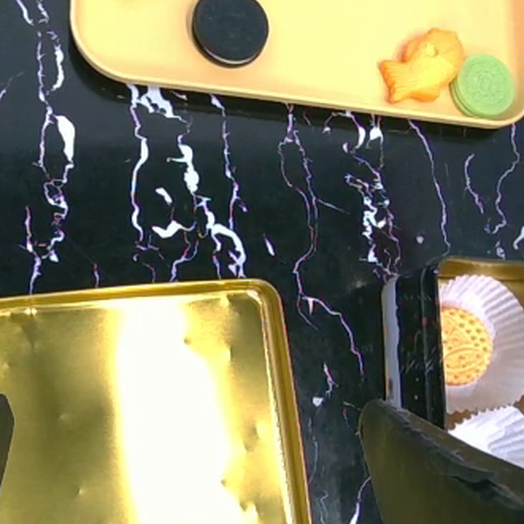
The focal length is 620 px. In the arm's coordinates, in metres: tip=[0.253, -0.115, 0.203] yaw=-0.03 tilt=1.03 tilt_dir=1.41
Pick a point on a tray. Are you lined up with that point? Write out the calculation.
Tray: at (154, 499)
Spot straight below the gripper: (107, 424)
Error right in the image ≈ 0.027 m
Error up in the image ≈ -0.039 m
Image right, in the arm's axes = (cos(yaw), sin(yaw)) = (cos(-0.03), sin(-0.03)) = (1.000, -0.030)
Image up, in the arm's axes = (-sin(yaw), cos(yaw)) = (0.030, 1.000)
Move = error right × image right + error up × image up = 0.027 × (1.000, -0.030) + (-0.039) × (0.030, 1.000) = (0.026, -0.040) m
Goal = tip + move = (0.253, -0.115) + (0.026, -0.040) = (0.279, -0.155) m
Length of the move = √(0.026² + (-0.040)²) = 0.048 m
Lined up (within 0.02 m)? 0.048 ≥ 0.02, so no
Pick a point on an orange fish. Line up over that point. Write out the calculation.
Orange fish: at (434, 57)
Spot straight below the gripper: (107, 424)
Error right in the image ≈ 0.196 m
Error up in the image ≈ 0.234 m
Image right, in the arm's axes = (cos(yaw), sin(yaw)) = (cos(-0.03), sin(-0.03)) = (1.000, -0.030)
Image up, in the arm's axes = (-sin(yaw), cos(yaw)) = (0.030, 1.000)
Move = error right × image right + error up × image up = 0.196 × (1.000, -0.030) + 0.234 × (0.030, 1.000) = (0.203, 0.228) m
Goal = tip + move = (0.253, -0.115) + (0.203, 0.228) = (0.456, 0.113) m
Length of the move = √(0.203² + 0.228²) = 0.305 m
Lined up to begin with (within 0.02 m)? 0.305 ≥ 0.02, so no
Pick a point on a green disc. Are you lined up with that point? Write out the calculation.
Green disc: at (483, 89)
Spot straight below the gripper: (107, 424)
Error right in the image ≈ 0.237 m
Error up in the image ≈ 0.223 m
Image right, in the arm's axes = (cos(yaw), sin(yaw)) = (cos(-0.03), sin(-0.03)) = (1.000, -0.030)
Image up, in the arm's axes = (-sin(yaw), cos(yaw)) = (0.030, 1.000)
Move = error right × image right + error up × image up = 0.237 × (1.000, -0.030) + 0.223 × (0.030, 1.000) = (0.244, 0.216) m
Goal = tip + move = (0.253, -0.115) + (0.244, 0.216) = (0.497, 0.101) m
Length of the move = √(0.244² + 0.216²) = 0.326 m
Lined up (within 0.02 m)? 0.326 ≥ 0.02, so no
